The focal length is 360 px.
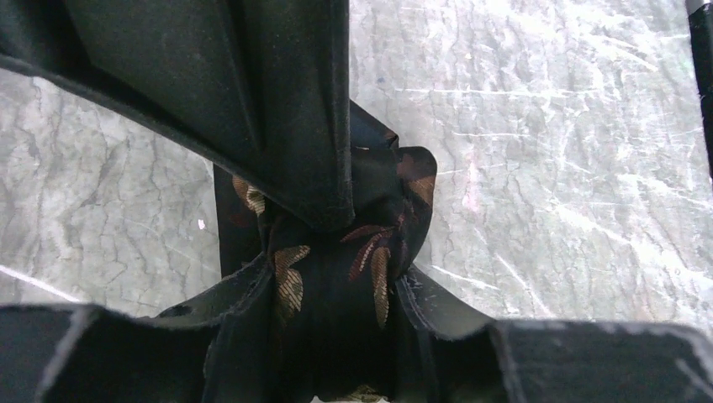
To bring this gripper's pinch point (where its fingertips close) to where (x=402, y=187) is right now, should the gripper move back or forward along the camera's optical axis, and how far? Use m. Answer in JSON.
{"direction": "back", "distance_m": 0.027}

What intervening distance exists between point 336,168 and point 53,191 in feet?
0.432

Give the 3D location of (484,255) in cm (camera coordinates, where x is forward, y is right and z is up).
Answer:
(16.6, 5.9, -2.4)

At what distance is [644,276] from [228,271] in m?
0.193

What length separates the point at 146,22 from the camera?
0.072 meters

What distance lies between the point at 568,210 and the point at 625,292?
0.152 feet

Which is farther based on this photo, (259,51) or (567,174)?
(567,174)

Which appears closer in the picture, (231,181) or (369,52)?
(231,181)

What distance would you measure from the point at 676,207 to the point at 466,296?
0.121m

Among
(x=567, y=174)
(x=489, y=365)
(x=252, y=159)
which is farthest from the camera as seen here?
(x=567, y=174)

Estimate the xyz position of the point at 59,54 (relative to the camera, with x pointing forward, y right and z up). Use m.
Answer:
(0.072, -0.059, 0.030)

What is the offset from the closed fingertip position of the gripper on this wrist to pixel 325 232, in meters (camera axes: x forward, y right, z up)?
(-0.043, -0.003, 0.009)

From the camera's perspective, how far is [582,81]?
189mm

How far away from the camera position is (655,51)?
0.198 meters

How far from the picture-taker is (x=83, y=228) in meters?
0.150

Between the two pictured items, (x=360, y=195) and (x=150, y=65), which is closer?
(x=150, y=65)

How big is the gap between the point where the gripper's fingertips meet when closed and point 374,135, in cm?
5.1

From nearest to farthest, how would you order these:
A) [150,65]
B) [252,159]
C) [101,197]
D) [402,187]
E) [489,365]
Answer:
[489,365] → [150,65] → [252,159] → [402,187] → [101,197]

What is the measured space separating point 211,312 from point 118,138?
12.4 centimetres

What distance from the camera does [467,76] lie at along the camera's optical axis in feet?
0.599

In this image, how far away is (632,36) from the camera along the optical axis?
0.651ft

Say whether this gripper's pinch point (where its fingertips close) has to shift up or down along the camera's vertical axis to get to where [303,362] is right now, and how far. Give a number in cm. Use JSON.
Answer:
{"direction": "down", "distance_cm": 2.7}

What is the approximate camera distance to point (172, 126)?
90mm

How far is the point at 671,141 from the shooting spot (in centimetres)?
18.8

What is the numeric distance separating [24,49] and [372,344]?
10.1cm

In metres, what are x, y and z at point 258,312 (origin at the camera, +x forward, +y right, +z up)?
(0.083, -0.022, -0.025)

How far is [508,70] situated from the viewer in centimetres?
18.6
